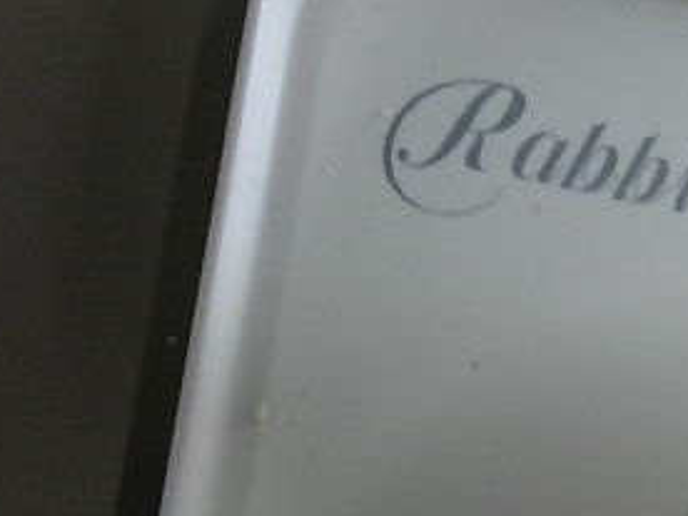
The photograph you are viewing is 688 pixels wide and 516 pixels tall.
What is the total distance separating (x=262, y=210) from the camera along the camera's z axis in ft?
0.698

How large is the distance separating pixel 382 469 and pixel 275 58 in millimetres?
78

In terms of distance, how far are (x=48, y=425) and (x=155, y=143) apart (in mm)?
52

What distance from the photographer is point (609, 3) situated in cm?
22.9

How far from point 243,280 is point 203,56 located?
4.1 cm

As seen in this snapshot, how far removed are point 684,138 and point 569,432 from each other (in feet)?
0.211

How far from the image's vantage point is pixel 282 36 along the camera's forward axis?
21.4cm

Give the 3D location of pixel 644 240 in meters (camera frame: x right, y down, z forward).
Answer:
(0.060, -0.004, 0.228)

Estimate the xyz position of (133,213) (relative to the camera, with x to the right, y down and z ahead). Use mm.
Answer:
(-36, -8, 212)

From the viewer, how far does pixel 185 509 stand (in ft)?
0.674

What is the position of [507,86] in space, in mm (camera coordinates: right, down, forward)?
(32, -34, 224)

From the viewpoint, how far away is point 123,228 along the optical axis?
0.211m

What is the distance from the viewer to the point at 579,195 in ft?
0.740

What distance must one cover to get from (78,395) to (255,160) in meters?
0.050

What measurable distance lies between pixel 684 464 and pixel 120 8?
13.8 cm

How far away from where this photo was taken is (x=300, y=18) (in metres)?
0.215

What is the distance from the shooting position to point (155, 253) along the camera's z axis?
21.2cm

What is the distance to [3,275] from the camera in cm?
20.7
